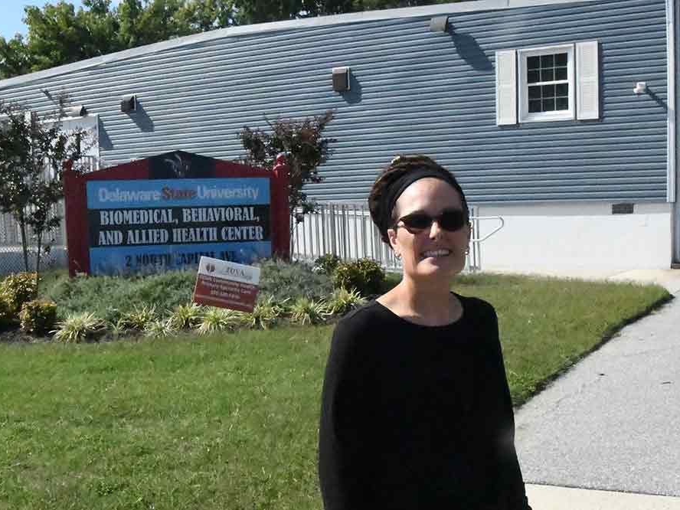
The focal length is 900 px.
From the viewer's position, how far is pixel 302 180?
14.3m

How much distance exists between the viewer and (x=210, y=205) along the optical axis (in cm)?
1160

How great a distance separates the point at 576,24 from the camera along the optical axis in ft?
55.0

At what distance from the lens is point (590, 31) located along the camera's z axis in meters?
16.7

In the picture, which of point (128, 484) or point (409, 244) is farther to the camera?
point (128, 484)

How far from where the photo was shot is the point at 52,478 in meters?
4.73

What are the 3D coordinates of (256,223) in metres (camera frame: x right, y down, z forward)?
(-1.11, -0.42, 11.89)

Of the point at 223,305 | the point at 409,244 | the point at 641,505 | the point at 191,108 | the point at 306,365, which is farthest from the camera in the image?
the point at 191,108

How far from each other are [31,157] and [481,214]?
8904 millimetres

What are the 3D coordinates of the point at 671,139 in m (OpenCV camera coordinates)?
(5.99, -2.08, 16.14)

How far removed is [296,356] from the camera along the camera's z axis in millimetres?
7725

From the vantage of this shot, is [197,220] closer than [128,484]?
No

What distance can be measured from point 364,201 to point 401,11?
3.97 meters

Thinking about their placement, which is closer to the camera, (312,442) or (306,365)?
(312,442)

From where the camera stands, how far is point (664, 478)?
4.93m

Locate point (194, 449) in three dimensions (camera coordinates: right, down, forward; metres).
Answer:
(-0.83, 1.11, 5.16)

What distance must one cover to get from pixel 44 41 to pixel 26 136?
33.3m

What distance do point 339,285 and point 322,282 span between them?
22cm

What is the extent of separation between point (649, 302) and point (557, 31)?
7.77 meters

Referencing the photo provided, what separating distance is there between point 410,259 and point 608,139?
15223 millimetres

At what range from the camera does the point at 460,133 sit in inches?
710

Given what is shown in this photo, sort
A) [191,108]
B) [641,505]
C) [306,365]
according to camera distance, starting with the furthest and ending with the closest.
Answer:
[191,108] → [306,365] → [641,505]

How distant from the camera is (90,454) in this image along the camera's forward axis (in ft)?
16.7
